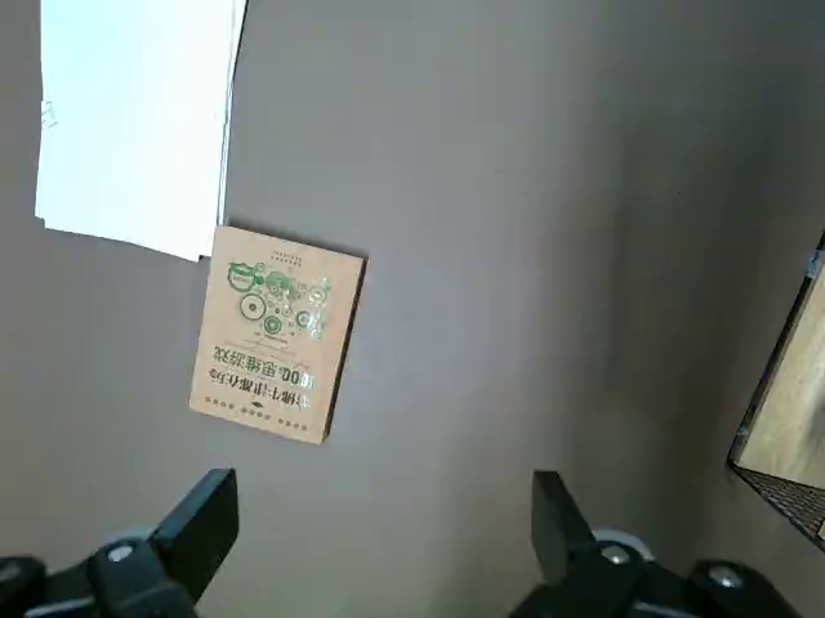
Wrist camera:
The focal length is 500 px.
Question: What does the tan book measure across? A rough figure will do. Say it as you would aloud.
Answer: Seventeen centimetres

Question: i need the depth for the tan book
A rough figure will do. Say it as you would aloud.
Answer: Fifty-seven centimetres

